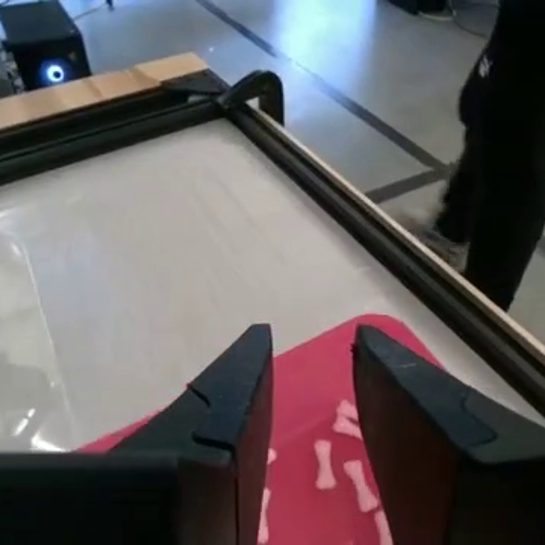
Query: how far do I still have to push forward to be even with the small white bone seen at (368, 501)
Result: ~88 mm
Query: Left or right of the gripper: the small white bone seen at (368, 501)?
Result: Right
